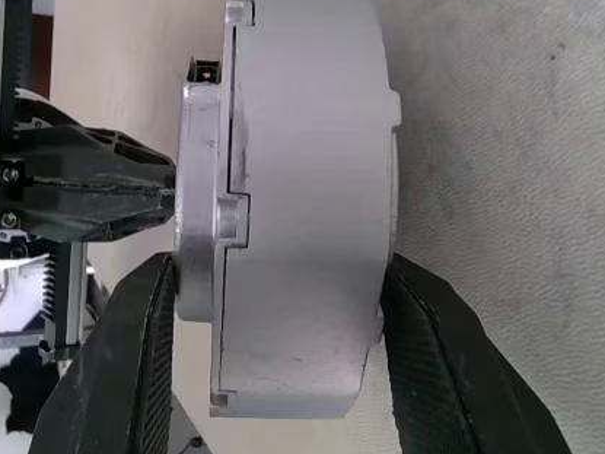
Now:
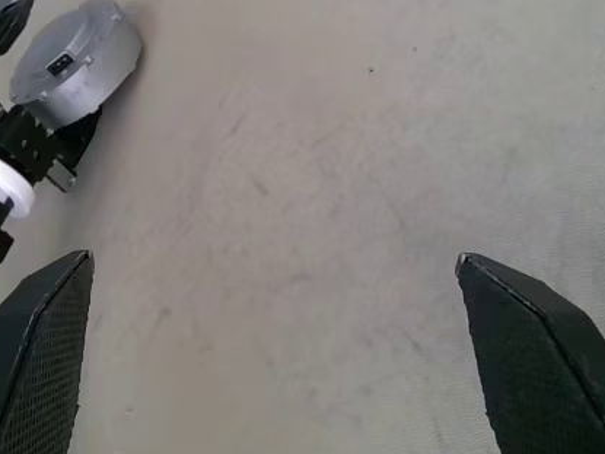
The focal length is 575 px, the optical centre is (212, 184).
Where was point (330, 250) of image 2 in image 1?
hidden
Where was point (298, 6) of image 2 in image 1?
out of view
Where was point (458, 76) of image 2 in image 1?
out of view
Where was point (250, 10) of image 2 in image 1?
out of view
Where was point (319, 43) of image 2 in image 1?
out of view
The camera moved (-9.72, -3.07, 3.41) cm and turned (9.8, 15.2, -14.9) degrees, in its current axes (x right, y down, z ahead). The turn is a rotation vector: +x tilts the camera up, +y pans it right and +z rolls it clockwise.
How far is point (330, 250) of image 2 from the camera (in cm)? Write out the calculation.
Match in image 1: hidden, so can't triangulate
Depth ~ 19.8 cm
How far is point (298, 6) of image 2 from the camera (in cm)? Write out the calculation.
Match in image 1: out of view, so can't triangulate
Depth ~ 25.2 cm
